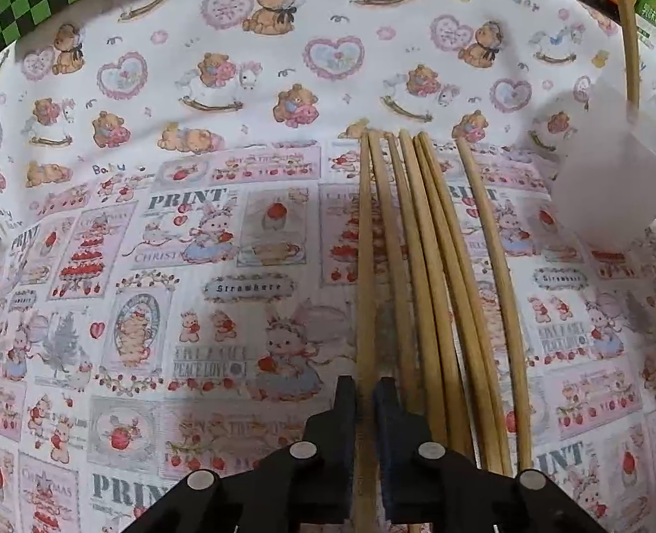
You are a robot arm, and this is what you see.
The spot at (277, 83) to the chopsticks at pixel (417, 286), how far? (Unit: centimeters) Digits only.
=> 15.1
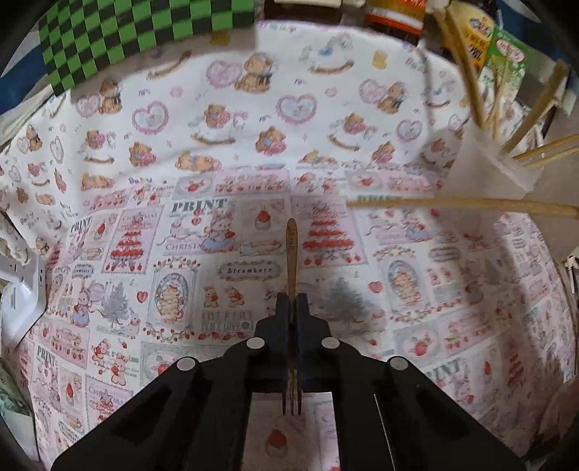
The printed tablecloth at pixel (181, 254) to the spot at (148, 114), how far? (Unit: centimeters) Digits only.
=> 12.7
